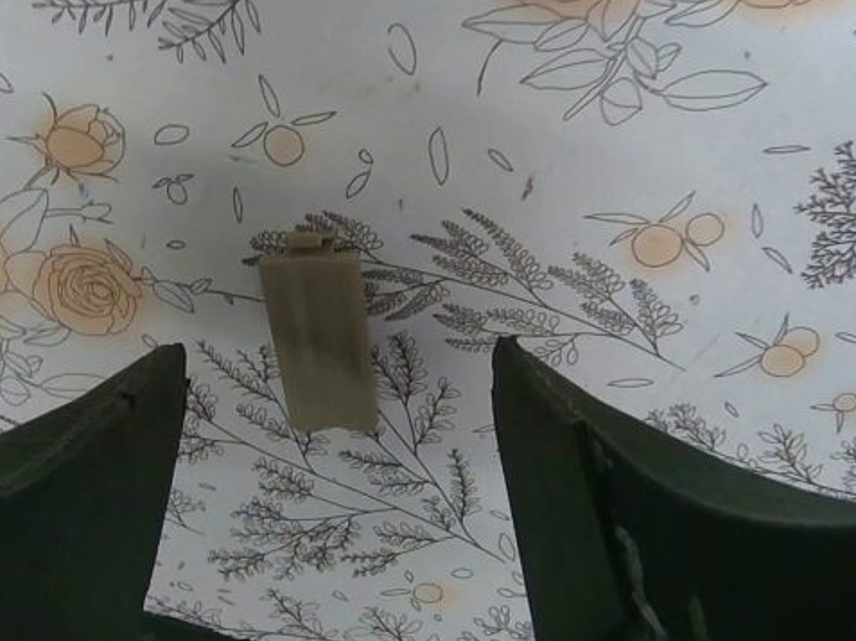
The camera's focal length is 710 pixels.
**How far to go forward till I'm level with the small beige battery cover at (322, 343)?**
The small beige battery cover at (322, 343): 0.016 meters.

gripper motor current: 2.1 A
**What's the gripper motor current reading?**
2.1 A

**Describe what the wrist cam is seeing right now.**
A small beige rectangular piece with a tab at one end lies on a white surface printed with flowers, leaves and orange berries, with two dark gripper fingers reaching in from the bottom.

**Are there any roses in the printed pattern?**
Yes, there are roses printed on the left side.

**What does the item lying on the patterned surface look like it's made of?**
It looks like molded plastic.

